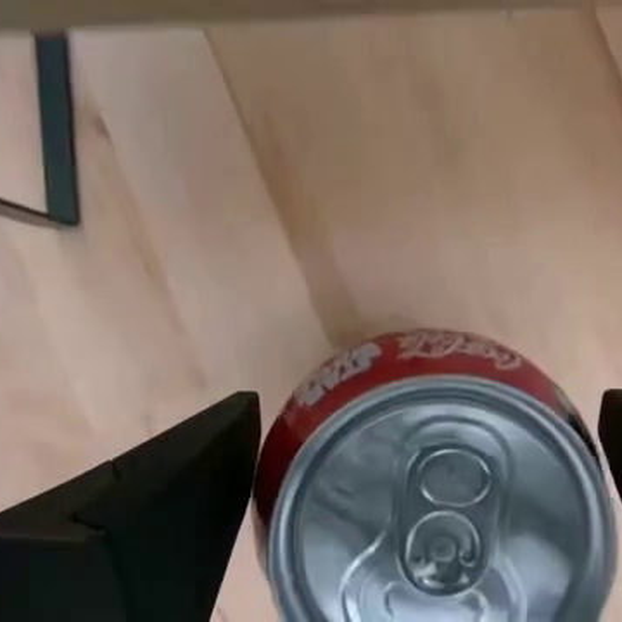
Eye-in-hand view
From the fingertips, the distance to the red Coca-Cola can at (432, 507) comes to 0.027 m.
